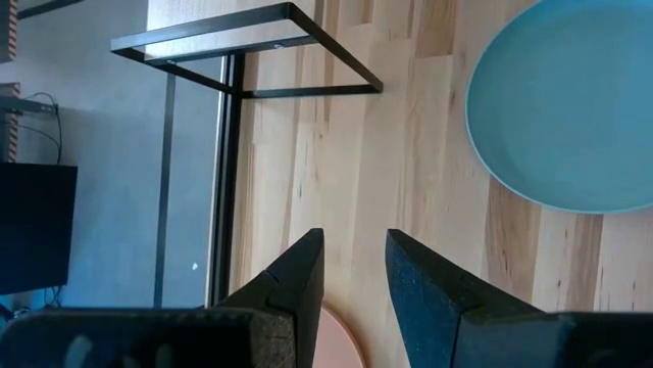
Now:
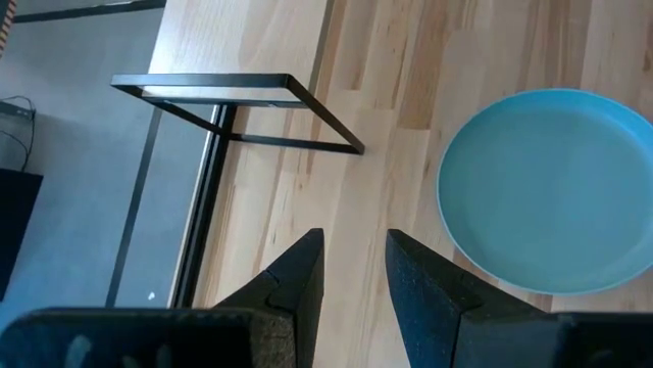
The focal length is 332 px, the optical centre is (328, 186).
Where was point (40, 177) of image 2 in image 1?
[74, 168]
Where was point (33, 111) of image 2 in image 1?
[55, 106]
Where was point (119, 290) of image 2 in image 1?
[165, 267]
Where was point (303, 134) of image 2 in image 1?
[316, 80]
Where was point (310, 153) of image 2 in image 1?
[326, 99]
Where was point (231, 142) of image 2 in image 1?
[243, 101]
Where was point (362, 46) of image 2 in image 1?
out of view
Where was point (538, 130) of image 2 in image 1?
[579, 34]
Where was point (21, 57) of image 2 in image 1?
[33, 53]
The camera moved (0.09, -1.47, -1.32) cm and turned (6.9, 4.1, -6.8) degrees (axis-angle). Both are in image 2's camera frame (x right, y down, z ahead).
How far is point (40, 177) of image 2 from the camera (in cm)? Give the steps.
Match in image 1: (74, 168)
Lens distortion: small
Without the rotation = (74, 168) rotated by (-6.9, -4.1, 6.8) degrees = (37, 175)
Shift in x = 37 − 40 = -3 px, too small to triangulate
Depth ≈ 220.5 cm
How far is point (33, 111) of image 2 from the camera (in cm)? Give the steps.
Match in image 1: (55, 106)
Lens distortion: small
Without the rotation = (55, 106) rotated by (-6.9, -4.1, 6.8) degrees = (31, 110)
Shift in x = 31 − 33 = -2 px, too small to triangulate
Depth ≈ 240.2 cm
